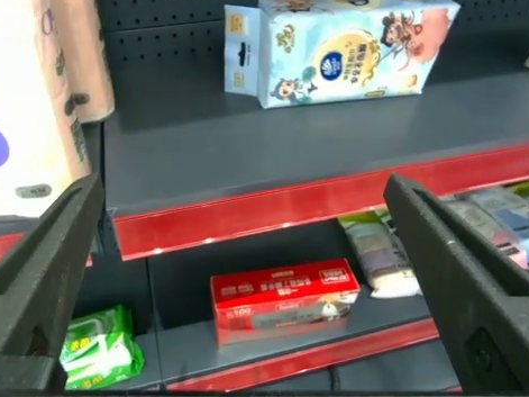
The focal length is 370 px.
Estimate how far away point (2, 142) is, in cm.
27.6
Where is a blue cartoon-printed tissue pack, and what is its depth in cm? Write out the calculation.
Position in the image: (343, 43)
Endpoints: (225, 55), (441, 42)
Size in the image = sqrt((441 - 225)^2 + (55 - 42)^2) = 216 px
Physical size ≈ 24.6 cm
Depth = focal length * physical size / size in the image = 370 * 24.6 / 216 = 42.1 cm
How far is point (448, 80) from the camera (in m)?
0.49
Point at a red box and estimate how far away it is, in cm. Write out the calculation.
Position in the image: (286, 298)
Endpoints: (214, 311), (358, 290)
Size in the image = sqrt((358 - 214)^2 + (311 - 290)^2) = 146 px
Physical size ≈ 23.6 cm
Depth = focal length * physical size / size in the image = 370 * 23.6 / 146 = 59.8 cm
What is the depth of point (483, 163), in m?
0.38
